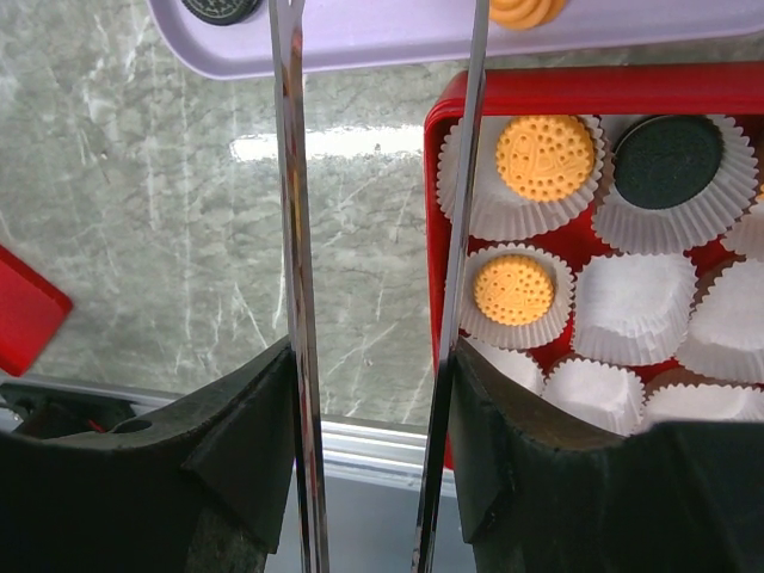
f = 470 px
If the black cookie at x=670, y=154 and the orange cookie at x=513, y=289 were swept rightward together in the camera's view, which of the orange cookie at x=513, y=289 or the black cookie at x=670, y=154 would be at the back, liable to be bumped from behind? the orange cookie
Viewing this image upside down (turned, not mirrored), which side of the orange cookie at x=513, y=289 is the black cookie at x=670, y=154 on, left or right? left
